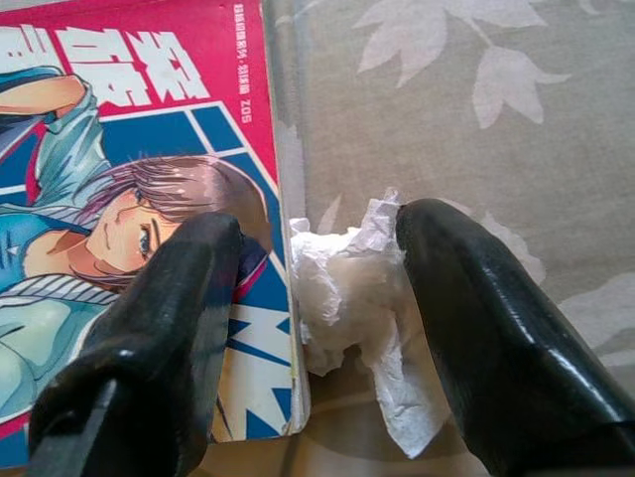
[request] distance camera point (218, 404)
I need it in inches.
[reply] 3.6 in
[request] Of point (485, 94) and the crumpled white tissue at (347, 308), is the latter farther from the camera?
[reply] no
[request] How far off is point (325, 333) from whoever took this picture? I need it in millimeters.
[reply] 103 mm
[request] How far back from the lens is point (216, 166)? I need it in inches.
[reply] 4.5 in
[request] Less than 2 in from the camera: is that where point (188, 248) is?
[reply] no
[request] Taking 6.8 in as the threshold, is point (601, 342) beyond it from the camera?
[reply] no
